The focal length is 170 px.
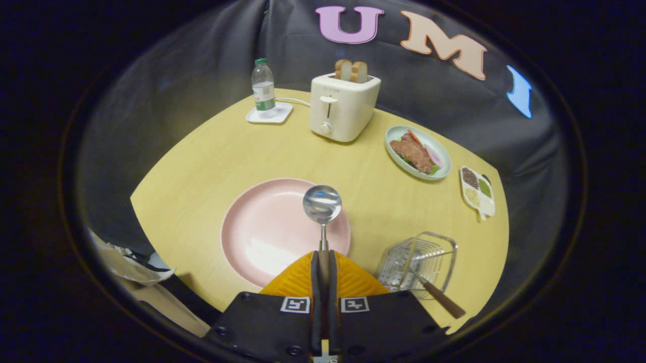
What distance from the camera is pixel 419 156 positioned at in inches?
13.13

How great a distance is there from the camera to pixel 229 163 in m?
0.344

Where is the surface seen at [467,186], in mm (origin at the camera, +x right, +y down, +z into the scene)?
(379, -5, 323)

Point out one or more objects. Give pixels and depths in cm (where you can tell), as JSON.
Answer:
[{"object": "toaster", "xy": [343, 107], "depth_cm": 30.5}, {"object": "wire cutlery holder", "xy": [421, 262]}, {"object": "spoon", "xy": [322, 212], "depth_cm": 17.9}, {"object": "fork", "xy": [438, 295]}, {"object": "pink plate", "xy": [262, 232], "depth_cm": 25.3}]

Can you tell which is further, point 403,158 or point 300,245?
point 403,158

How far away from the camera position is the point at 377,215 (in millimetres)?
292

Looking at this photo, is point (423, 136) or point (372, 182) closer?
point (372, 182)

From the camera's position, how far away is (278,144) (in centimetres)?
38.5

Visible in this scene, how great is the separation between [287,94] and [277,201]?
573 millimetres

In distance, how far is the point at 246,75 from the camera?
23.88 inches

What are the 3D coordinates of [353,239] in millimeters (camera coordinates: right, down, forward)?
(45, 99, 264)

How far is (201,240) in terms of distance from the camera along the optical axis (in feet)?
0.781

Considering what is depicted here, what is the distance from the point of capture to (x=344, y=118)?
32.8 cm

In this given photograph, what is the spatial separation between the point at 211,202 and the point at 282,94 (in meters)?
0.589

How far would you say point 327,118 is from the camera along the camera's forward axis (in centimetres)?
34.5

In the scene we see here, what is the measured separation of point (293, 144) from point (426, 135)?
400 mm

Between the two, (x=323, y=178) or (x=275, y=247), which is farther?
(x=323, y=178)

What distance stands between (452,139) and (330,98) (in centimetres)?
58.6
